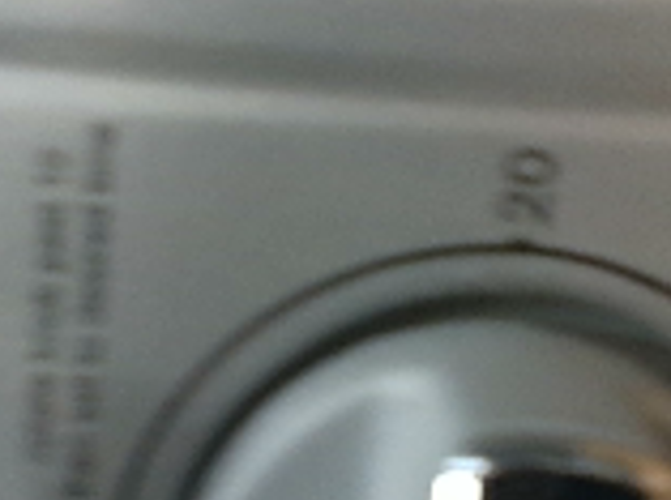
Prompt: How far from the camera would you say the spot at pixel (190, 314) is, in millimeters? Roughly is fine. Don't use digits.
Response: Seventy-two millimetres

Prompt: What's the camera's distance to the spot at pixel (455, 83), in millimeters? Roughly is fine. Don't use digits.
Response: Seventy-one millimetres

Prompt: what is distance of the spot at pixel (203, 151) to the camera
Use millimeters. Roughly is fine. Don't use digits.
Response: Seventy millimetres

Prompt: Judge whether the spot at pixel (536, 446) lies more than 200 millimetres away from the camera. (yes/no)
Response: No

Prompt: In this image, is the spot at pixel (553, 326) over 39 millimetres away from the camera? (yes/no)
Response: Yes

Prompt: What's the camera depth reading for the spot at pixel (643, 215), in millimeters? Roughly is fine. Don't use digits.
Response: Seventy-two millimetres

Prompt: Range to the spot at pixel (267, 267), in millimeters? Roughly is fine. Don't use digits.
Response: Seventy-two millimetres

